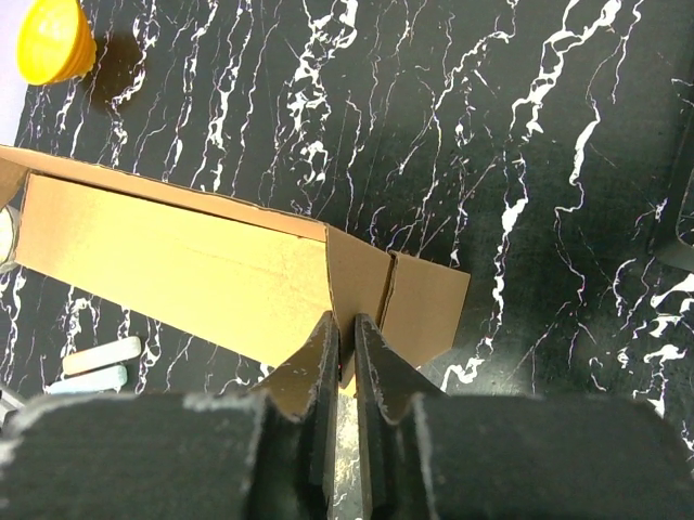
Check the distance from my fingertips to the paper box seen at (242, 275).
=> Roughly 3.0 in
